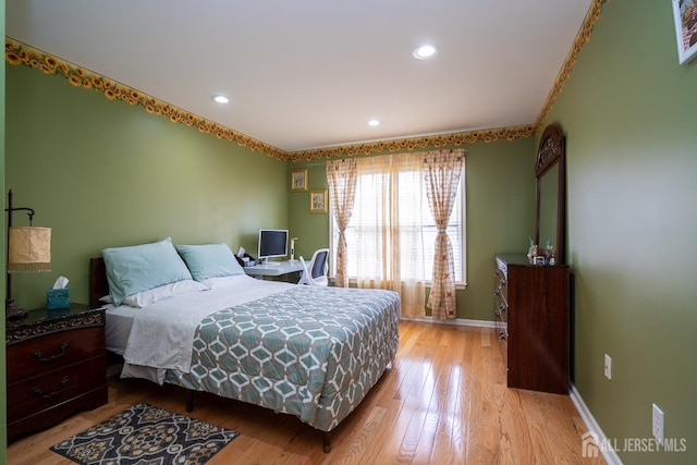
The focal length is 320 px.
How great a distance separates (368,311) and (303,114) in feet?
7.59

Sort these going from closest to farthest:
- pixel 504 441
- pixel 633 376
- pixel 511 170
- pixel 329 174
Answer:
pixel 633 376 → pixel 504 441 → pixel 511 170 → pixel 329 174

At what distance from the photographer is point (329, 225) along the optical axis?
4.96m

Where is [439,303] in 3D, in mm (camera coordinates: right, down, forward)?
(1187, 924, 4176)

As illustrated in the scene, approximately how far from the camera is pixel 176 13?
75.4 inches

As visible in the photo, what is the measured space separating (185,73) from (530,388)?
3.70 m

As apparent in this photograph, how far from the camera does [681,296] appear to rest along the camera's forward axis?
44.6 inches

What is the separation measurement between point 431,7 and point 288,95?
157 centimetres

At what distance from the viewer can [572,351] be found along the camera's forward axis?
7.82ft

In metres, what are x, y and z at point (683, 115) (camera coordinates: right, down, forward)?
(1.17, -0.41, 1.12)

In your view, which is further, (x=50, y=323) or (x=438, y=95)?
(x=438, y=95)

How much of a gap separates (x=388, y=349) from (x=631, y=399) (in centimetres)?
154

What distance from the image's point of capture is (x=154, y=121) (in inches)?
123

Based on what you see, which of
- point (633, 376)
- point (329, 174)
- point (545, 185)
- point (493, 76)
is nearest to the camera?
point (633, 376)

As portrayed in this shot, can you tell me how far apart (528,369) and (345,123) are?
10.1 feet

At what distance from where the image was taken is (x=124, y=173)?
2846 mm

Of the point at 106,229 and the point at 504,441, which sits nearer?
the point at 504,441

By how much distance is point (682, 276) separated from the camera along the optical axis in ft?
3.69

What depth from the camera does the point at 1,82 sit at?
1047 millimetres

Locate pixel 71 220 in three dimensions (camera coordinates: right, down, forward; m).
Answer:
(-2.14, -0.09, 2.47)

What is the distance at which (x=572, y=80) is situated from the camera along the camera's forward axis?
2.34m

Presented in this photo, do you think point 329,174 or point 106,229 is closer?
point 106,229

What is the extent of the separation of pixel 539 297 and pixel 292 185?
3.83 m
